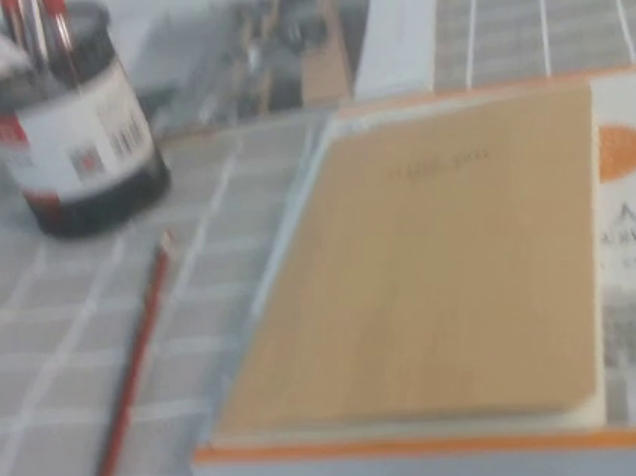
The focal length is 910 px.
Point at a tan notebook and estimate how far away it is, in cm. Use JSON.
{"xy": [432, 268], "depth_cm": 36.9}
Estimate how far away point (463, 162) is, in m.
0.43
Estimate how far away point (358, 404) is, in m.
0.32
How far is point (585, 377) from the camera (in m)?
0.30
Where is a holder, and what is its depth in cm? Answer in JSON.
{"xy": [77, 138], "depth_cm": 49.3}
